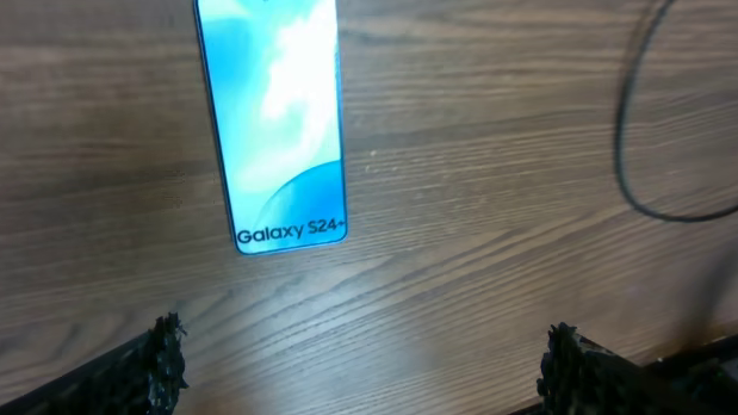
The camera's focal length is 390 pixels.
Input: What's the length of the vector from the spot at 622,231 to the spot at 657,85?
[a] 130 millimetres
[b] 624 millimetres
[c] 285 millimetres
Output: a
Input: As seen in the photo, which lies farther from the camera: the spot at 657,85 or the spot at 63,90?
[a] the spot at 63,90
[b] the spot at 657,85
Output: b
Input: Depth reading at the spot at 165,227?
[a] 240 millimetres
[b] 157 millimetres
Output: a
